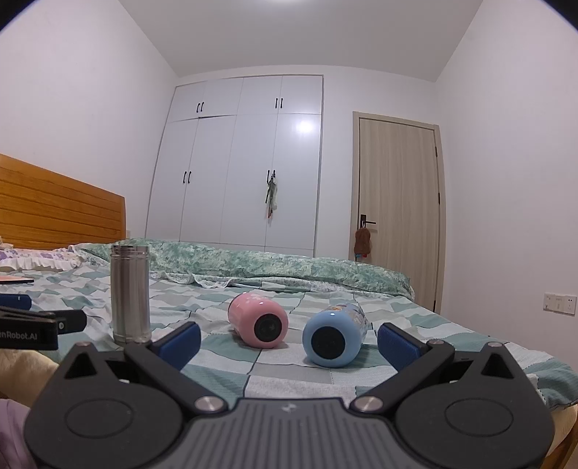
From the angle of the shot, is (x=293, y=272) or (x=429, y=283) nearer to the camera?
(x=293, y=272)

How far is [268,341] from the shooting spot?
1.272 ft

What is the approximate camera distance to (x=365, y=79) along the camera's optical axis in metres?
2.481

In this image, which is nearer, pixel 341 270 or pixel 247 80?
pixel 341 270

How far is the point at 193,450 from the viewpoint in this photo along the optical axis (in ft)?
0.125

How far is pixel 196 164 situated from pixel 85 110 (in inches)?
49.98

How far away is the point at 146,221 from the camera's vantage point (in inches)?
99.62

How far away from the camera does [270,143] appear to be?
8.151ft

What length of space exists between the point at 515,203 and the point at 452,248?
92.0cm

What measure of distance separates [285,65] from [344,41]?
2.375ft

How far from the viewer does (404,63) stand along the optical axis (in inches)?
90.09

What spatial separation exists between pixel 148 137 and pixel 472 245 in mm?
3135

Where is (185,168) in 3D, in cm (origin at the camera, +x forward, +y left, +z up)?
(254.9, 104.4, 68.0)

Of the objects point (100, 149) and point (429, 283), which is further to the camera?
point (429, 283)

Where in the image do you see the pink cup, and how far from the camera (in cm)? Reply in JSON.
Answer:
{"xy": [259, 320], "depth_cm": 38.6}

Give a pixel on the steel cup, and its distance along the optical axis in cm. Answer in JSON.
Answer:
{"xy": [130, 294], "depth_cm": 32.6}

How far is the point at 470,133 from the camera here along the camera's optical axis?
1.786m

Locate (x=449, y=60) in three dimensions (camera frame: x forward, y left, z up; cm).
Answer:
(195.0, -158.7, 180.5)

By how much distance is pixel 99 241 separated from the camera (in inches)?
68.51
